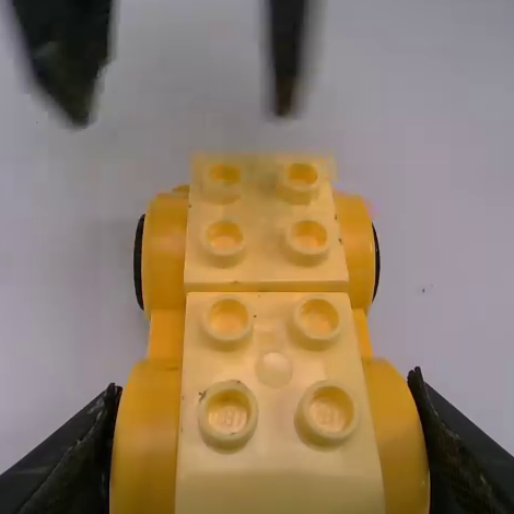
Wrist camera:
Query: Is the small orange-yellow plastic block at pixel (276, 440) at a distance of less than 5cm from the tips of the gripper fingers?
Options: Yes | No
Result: Yes
